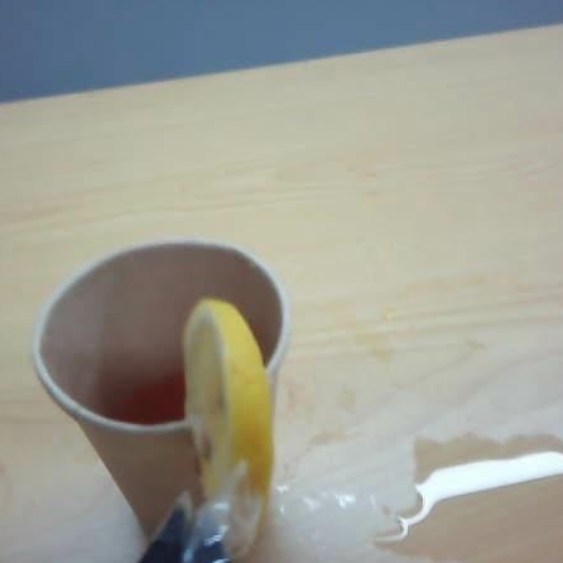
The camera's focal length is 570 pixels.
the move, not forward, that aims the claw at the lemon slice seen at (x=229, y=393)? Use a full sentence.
For the TCP to aim directly at the lemon slice seen at (x=229, y=393), the required in-plane correction is 0.6 centimeters to the right and 1.1 centimeters up.

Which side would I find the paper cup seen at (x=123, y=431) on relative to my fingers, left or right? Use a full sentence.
In this image, the paper cup seen at (x=123, y=431) sits on the gripper's left.

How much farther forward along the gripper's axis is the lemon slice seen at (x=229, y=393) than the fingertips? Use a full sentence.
In the gripper's forward direction, the gap from the tips to the lemon slice seen at (x=229, y=393) measures 2.4 centimeters.

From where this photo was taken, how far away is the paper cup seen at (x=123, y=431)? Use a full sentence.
The distance between the lens and the paper cup seen at (x=123, y=431) is 13.6 centimeters.

